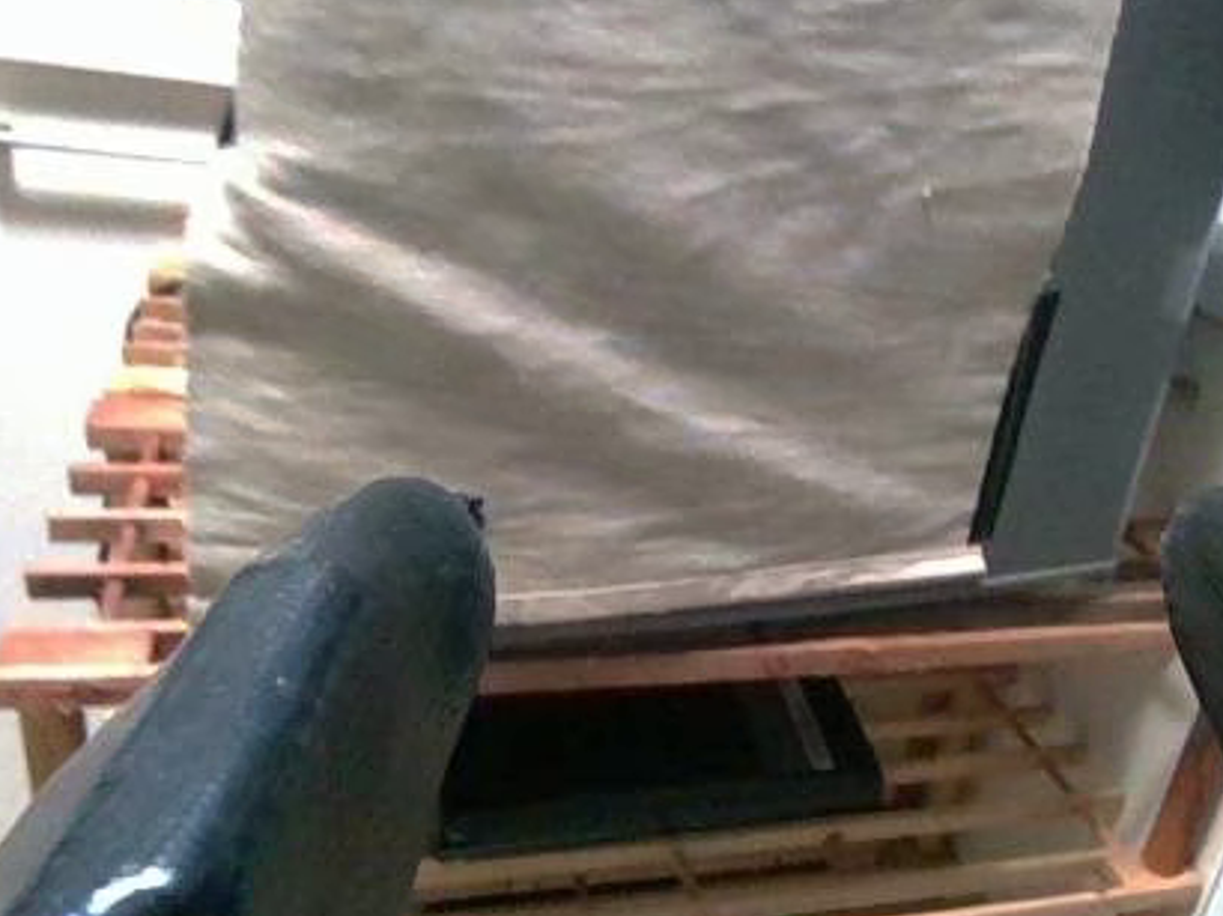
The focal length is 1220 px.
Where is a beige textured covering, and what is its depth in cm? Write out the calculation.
Position in the image: (675, 37)
Opposite edges: (237, 158), (1084, 158)
Size in pixels = 1084 - 237 = 847 px
Physical size ~ 28.4 cm
Depth = focal length * physical size / size in pixels = 1220 * 28.4 / 847 = 40.9 cm
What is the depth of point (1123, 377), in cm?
49.0
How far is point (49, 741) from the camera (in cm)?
44.4
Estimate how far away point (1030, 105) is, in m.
0.42
